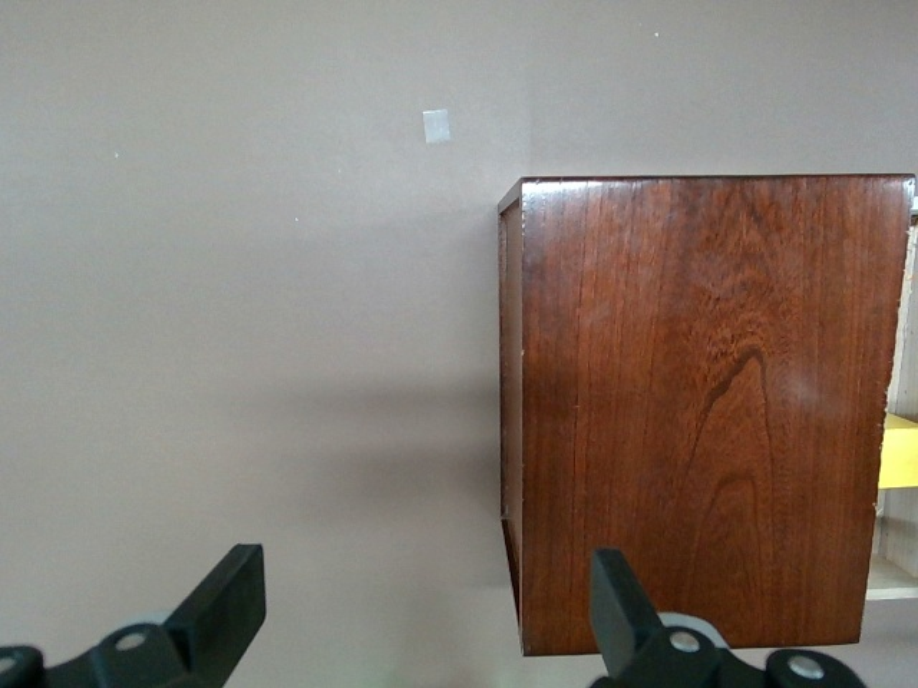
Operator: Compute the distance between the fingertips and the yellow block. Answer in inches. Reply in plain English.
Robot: About 17.3 in.
